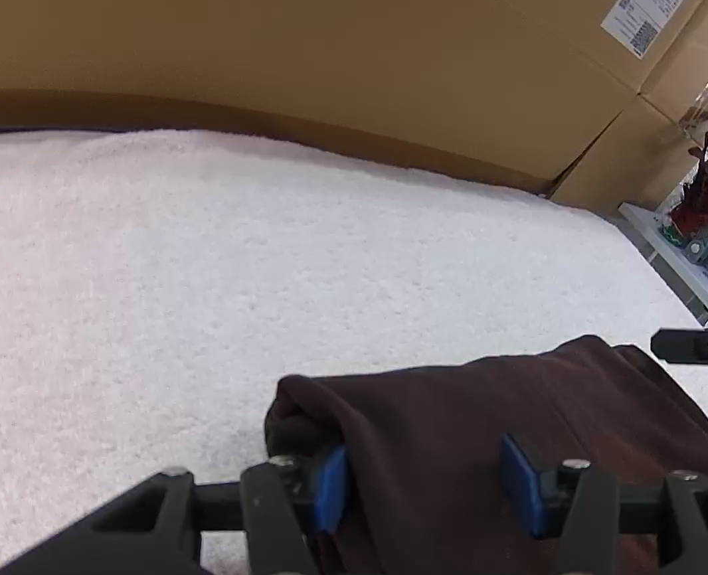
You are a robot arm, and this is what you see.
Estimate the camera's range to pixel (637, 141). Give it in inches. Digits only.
19.1
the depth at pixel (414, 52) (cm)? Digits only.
32.1
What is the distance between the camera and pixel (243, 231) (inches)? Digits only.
10.0
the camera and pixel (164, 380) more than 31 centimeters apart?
No.
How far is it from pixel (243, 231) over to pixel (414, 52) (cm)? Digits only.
18.0
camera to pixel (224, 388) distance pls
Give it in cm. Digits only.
18.2
